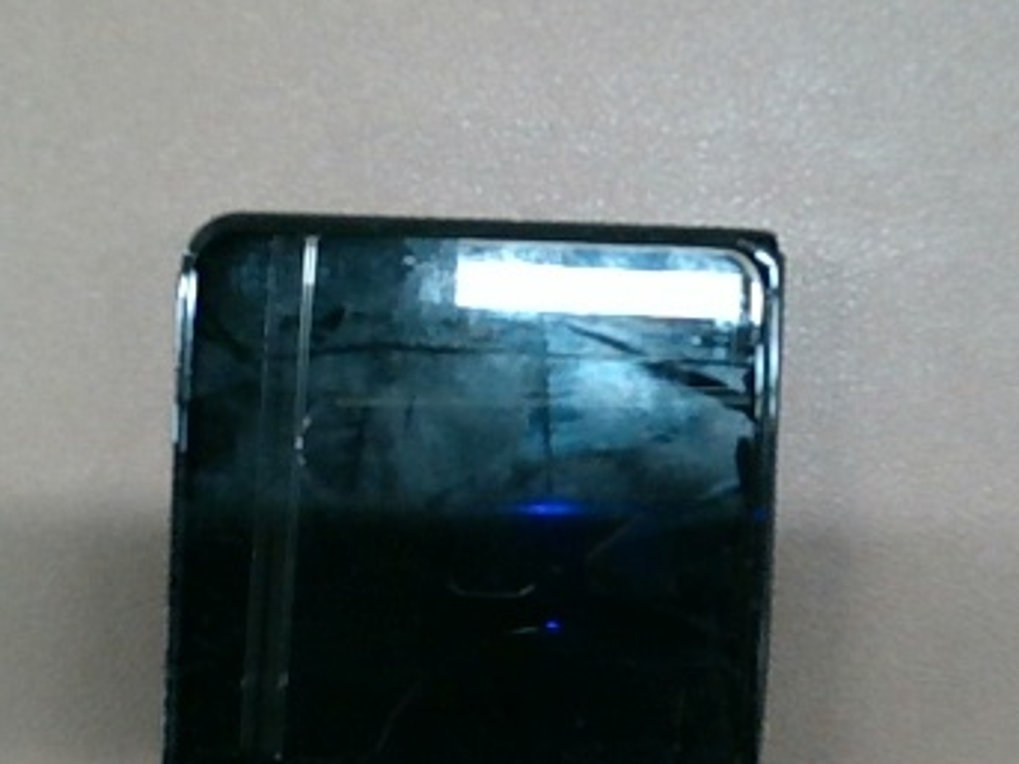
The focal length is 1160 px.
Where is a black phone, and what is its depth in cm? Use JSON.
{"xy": [473, 450], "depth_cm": 12.8}
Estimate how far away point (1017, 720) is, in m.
0.142
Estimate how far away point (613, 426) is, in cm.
12.7
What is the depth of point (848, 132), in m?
0.140
